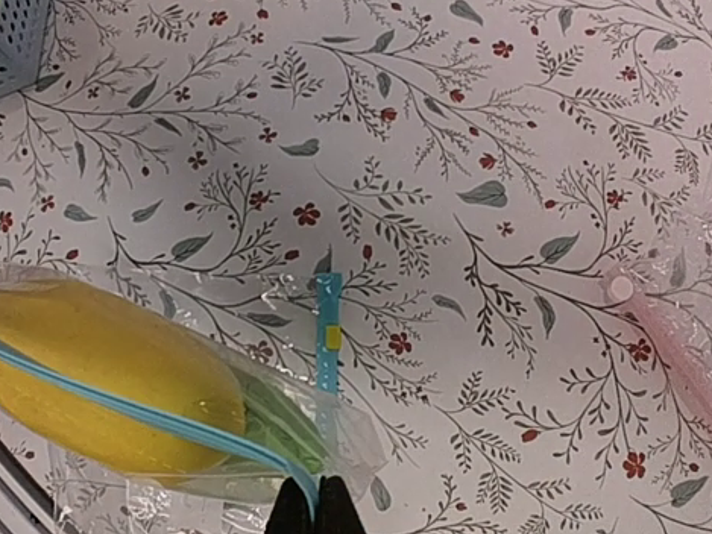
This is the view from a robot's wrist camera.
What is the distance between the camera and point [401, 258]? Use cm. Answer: Approx. 33.4cm.
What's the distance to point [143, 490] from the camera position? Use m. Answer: Approx. 0.304m.
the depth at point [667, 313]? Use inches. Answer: Approx. 12.3in.
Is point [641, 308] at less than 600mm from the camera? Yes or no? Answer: Yes.
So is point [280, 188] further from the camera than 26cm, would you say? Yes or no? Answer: Yes.
